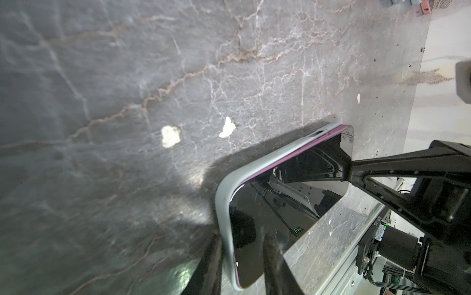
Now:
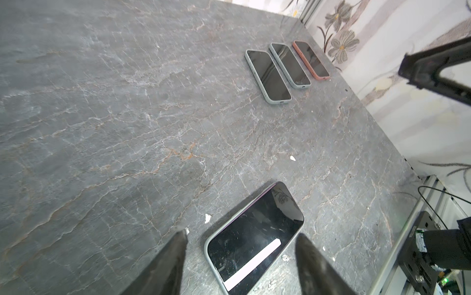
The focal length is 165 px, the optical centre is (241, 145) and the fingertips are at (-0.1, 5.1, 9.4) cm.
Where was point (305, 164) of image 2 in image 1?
[362, 115]
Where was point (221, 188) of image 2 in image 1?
[270, 79]
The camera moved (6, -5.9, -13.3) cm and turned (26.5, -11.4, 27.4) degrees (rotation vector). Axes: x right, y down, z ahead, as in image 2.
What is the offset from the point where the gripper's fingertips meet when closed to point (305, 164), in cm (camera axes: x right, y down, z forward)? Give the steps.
In image 1: (362, 115)
Lens distortion: small
Without the rotation = (362, 115) rotated by (-26.5, 11.4, -27.4) degrees = (397, 124)
Shift in x = 397 - 305 = 92 px
Pixels from centre = 397 - 241 = 156 px
Depth = (focal length * move right - pixels from centre * move ahead) / shift = (165 * 6 - 156 * (-13.3)) / 92 = (990 - (-2074.8)) / 92 = 3064.8 / 92 = 33.3 cm
Right of the camera: about 12.9 cm
Down from the camera: about 3.5 cm
Offset = (right, down, depth) - fingertips = (12.9, 3.5, 33.3) - (-0.1, 5.1, 9.4) = (13.0, -1.6, 23.9) cm
Would the fingertips close on that exact spot? no
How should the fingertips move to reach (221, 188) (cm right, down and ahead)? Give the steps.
In image 1: (270, 79)
Lens distortion: small
Without the rotation = (270, 79) rotated by (-26.5, 11.4, -27.4) degrees = (285, 142)
Shift in x = 285 - 221 = 64 px
Pixels from centre = 285 - 241 = 44 px
Depth = (focal length * move right - pixels from centre * move ahead) / shift = (165 * 6 - 44 * (-13.3)) / 64 = (990 - (-585.2)) / 64 = 1575.2 / 64 = 24.6 cm
Right of the camera: about -3.0 cm
Down from the camera: about 6.1 cm
Offset = (right, down, depth) - fingertips = (-3.0, 6.1, 24.6) - (-0.1, 5.1, 9.4) = (-2.9, 1.0, 15.2) cm
Would the fingertips close on that exact spot? no
